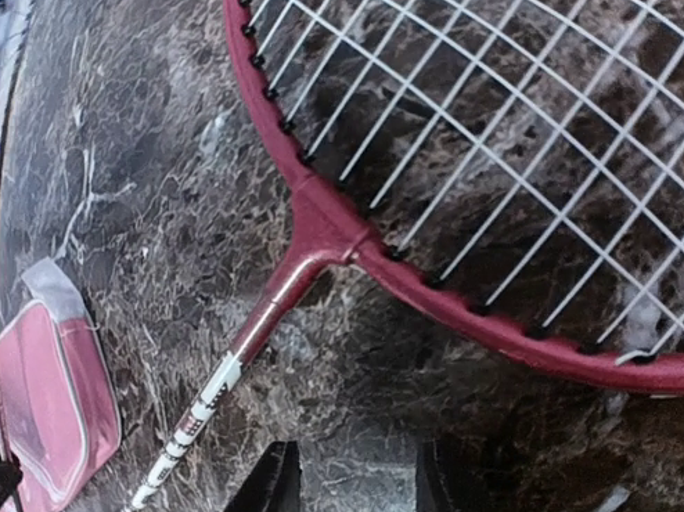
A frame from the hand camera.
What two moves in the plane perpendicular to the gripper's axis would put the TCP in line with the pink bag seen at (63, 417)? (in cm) left 14.1 centimetres, then down 7.6 centimetres
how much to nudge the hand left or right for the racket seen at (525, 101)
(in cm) right 3.2 centimetres
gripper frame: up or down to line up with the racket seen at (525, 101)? up
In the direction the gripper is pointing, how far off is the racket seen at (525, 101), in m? 0.025 metres
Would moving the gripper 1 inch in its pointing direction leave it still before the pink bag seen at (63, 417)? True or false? true
